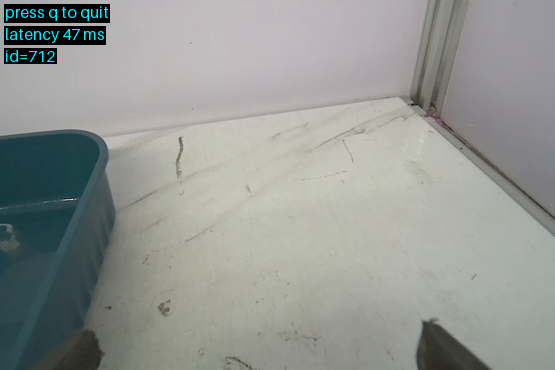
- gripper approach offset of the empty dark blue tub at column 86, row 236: 9.8 cm.
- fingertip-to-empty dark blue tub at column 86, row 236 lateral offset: Left 9.8 cm.
